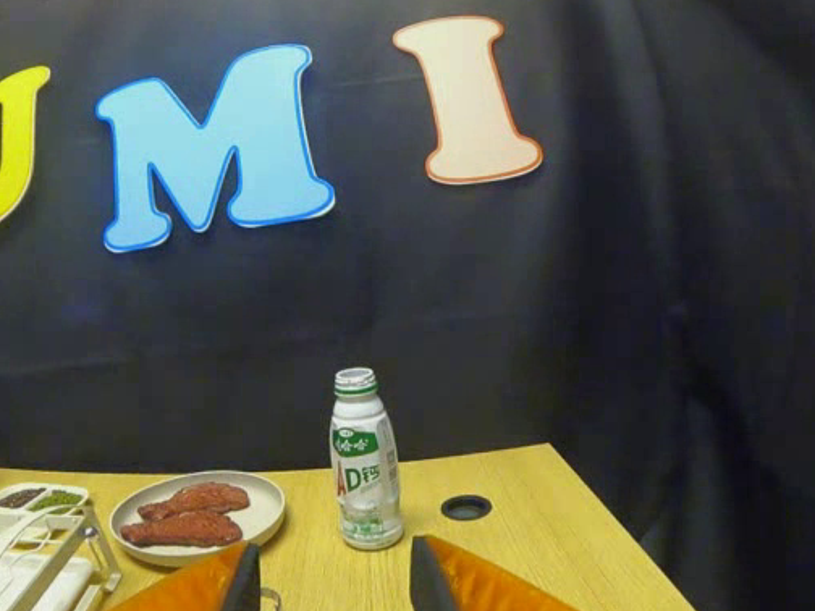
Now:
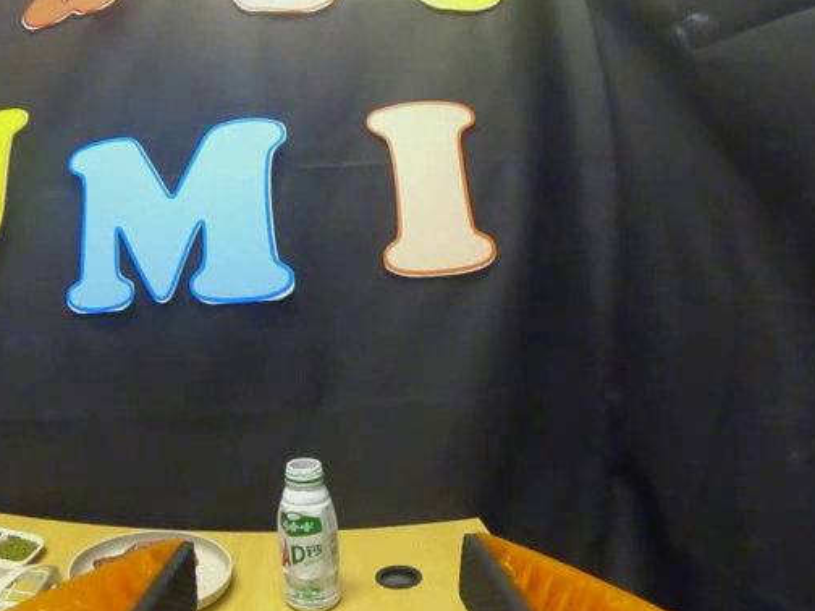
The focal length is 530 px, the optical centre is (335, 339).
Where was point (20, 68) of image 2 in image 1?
[37, 29]
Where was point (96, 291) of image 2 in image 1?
[132, 228]
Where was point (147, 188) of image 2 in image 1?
[177, 122]
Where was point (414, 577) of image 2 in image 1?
[483, 508]
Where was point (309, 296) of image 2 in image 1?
[351, 212]
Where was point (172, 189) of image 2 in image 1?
[201, 121]
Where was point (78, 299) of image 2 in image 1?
[115, 239]
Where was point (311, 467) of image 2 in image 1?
[362, 376]
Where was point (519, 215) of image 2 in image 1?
[561, 119]
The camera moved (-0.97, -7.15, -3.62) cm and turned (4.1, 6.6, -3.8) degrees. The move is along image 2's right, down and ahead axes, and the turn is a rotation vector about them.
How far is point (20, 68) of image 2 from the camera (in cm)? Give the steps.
In image 1: (37, 29)
Lens distortion: too large to triangulate
Depth ≈ 67.9 cm
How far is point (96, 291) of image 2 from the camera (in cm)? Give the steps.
In image 1: (132, 228)
Lens distortion: too large to triangulate
Depth ≈ 71.0 cm
